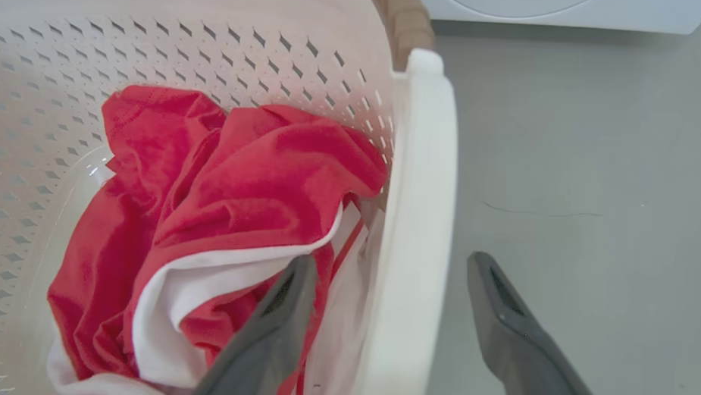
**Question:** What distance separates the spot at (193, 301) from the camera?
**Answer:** 14.4 centimetres

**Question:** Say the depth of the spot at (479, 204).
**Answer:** 25.7 centimetres

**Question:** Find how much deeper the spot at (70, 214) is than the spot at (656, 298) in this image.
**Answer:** 5.7 centimetres

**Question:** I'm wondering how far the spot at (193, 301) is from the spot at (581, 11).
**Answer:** 29.8 centimetres

